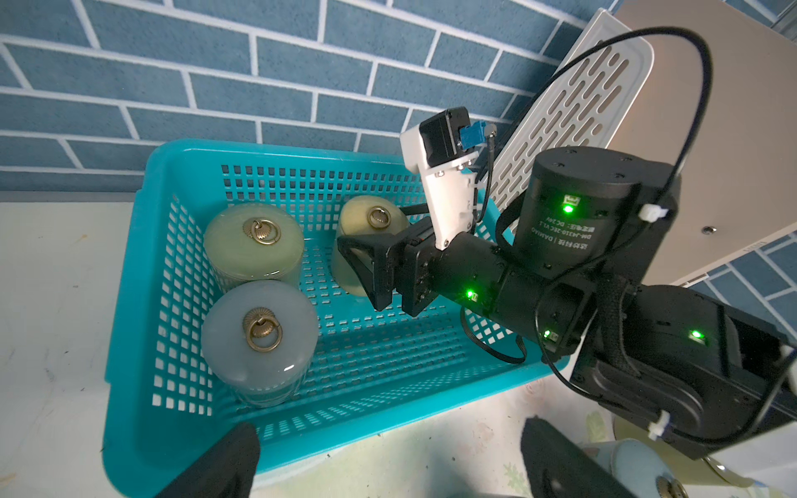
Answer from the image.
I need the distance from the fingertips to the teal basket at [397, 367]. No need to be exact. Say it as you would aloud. Nine inches.
